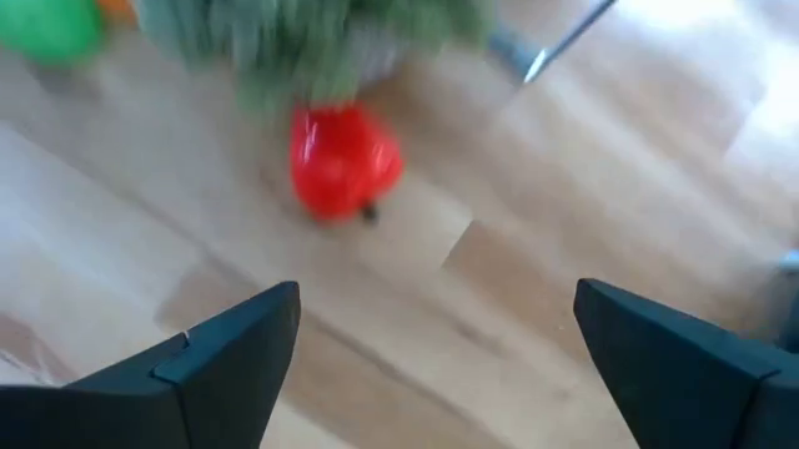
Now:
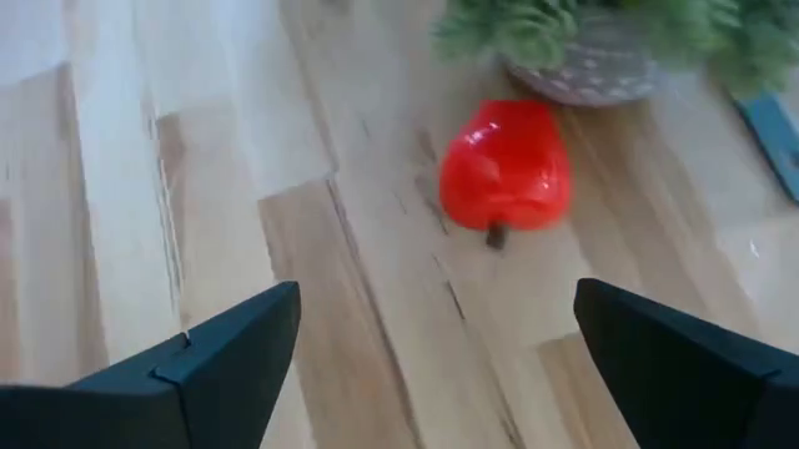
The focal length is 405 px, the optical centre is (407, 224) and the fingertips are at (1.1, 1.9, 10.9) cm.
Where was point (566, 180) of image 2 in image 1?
[391, 143]
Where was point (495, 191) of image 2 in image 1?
[350, 184]
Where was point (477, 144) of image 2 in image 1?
[309, 155]
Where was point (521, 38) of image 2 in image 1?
[331, 77]
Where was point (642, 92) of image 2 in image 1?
[402, 54]
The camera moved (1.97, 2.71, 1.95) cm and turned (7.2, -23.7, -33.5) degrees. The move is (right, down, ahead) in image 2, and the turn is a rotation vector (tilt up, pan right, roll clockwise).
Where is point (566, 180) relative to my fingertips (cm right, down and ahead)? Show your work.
Match in image 1: (391, 143)
Lens distortion: small
With the camera's turn undone = (391, 143) rotated by (-7.2, 23.7, 33.5) degrees = (593, 244)
Parallax in y = 244 − 180 = 64 px
Pixels from centre = 244 − 224 = 20 px
Depth = (focal length × move down − pixels from centre × move ahead) ÷ parallax = (405 × 2.71 − 20 × 1.95) ÷ 64 = (1097.55 − 39) ÷ 64 = 1058.55 ÷ 64 = 16.5 cm
Right of the camera = (x − centre x) × depth ÷ focal length = (566 − 407) × 16.5 ÷ 405 = 6.5 cm
Down from the camera = (y − centre y) × depth ÷ focal length = (180 − 224) × 16.5 ÷ 405 = -1.8 cm
Offset = (right, down, depth) − fingertips = (6.5, -1.8, 16.5) − (1.1, 1.9, 10.9) = (5.4, -3.7, 5.6) cm
Between the fingers? no
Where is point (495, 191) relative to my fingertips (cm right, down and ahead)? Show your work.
Match in image 1: (350, 184)
Lens distortion: small
With the camera's turn undone = (350, 184) rotated by (-7.2, 23.7, 33.5) degrees = (529, 256)
Parallax in y = 256 − 191 = 65 px
Pixels from centre = 256 − 224 = 32 px
Depth = (focal length × move down − pixels from centre × move ahead) ÷ parallax = (405 × 2.71 − 32 × 1.95) ÷ 65 = (1097.55 − 62.4) ÷ 65 = 1035.15 ÷ 65 = 15.9 cm
Right of the camera = (x − centre x) × depth ÷ focal length = (495 − 407) × 15.9 ÷ 405 = 3.5 cm
Down from the camera = (y − centre y) × depth ÷ focal length = (191 − 224) × 15.9 ÷ 405 = -1.3 cm
Offset = (right, down, depth) − fingertips = (3.5, -1.3, 15.9) − (1.1, 1.9, 10.9) = (2.4, -3.2, 5.0) cm
Between the fingers? no
